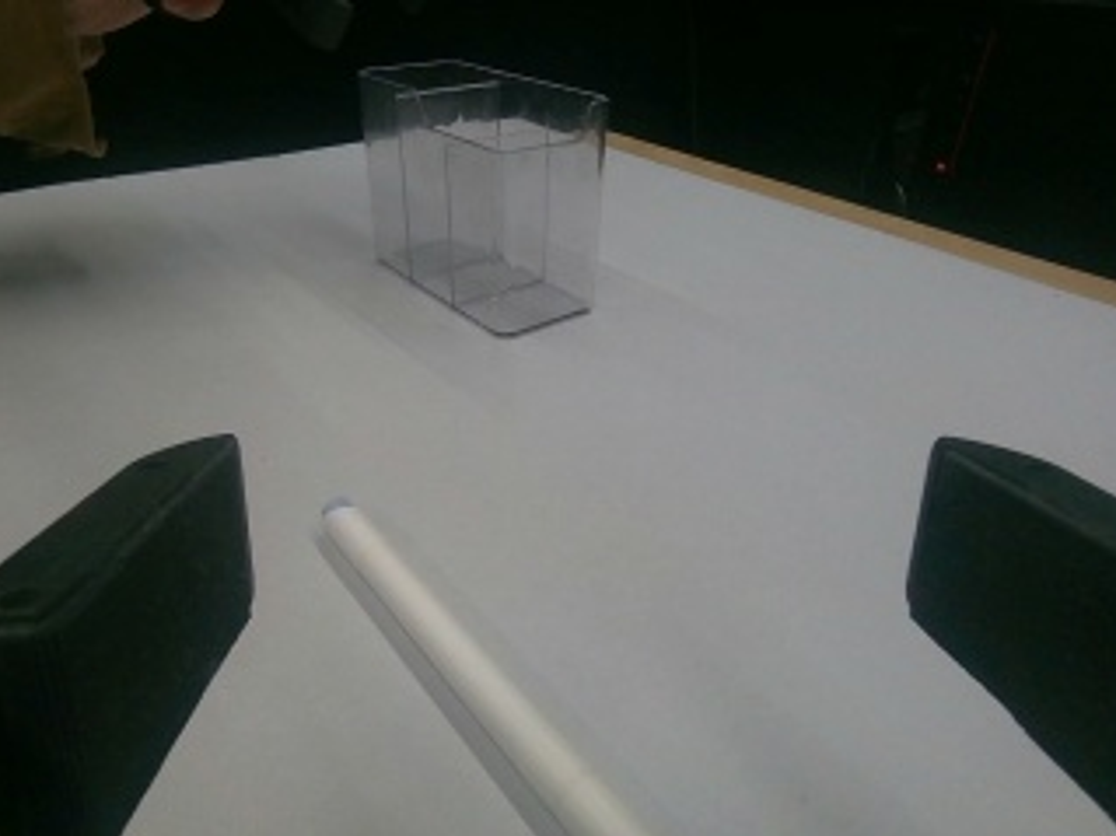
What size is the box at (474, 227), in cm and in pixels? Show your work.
Real size ≈ 12.5 cm
Opposite edges: (468, 314), (486, 70)
Size in the image = √((486 − 468)² + (314 − 70)²) = 245 px
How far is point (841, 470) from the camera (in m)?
0.277
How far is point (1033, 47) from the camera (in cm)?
172.8
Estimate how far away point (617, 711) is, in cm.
19.1
